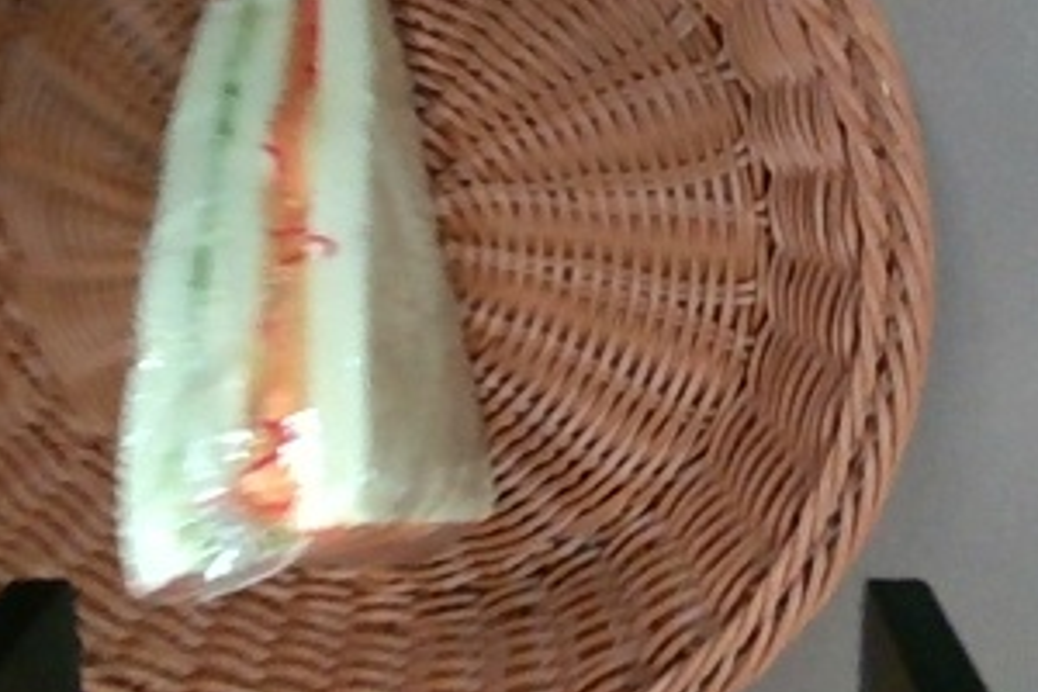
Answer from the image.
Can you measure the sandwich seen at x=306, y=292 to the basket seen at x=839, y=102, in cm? About 11.5 centimetres
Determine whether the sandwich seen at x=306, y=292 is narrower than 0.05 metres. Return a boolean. False
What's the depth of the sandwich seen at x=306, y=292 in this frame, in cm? About 26.6 centimetres
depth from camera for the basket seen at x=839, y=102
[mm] About 278 millimetres
